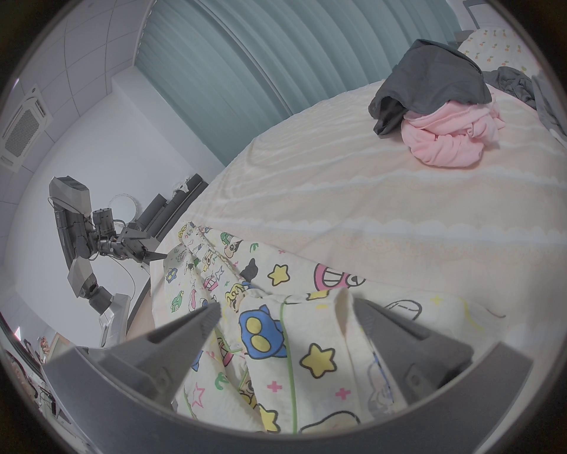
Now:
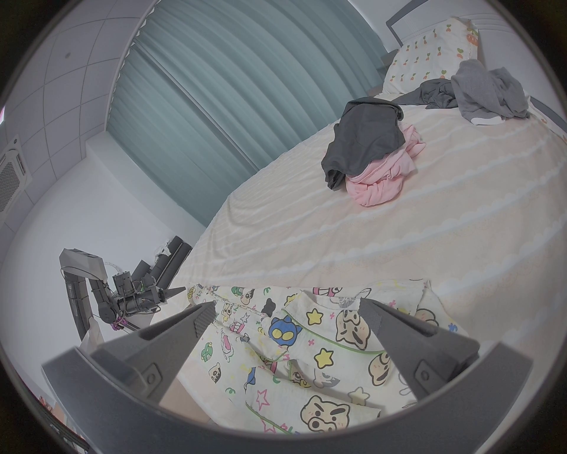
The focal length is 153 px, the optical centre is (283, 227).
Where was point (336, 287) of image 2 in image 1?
[355, 275]
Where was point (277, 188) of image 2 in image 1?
[307, 130]
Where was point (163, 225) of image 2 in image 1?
[185, 162]
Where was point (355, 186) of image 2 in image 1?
[417, 133]
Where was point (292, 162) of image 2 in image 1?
[331, 108]
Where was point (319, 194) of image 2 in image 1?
[359, 140]
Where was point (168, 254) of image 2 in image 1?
[186, 190]
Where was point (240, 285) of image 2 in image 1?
[230, 232]
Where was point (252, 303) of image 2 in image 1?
[234, 259]
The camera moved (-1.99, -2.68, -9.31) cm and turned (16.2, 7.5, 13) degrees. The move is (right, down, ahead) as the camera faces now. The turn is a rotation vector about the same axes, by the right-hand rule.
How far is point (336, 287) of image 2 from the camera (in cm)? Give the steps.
In image 1: (355, 275)
Lens distortion: too large to triangulate
Depth by eye ~ 20.3 cm
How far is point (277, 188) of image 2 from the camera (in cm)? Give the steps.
In image 1: (307, 130)
Lens distortion: too large to triangulate
Depth by eye ~ 67.4 cm
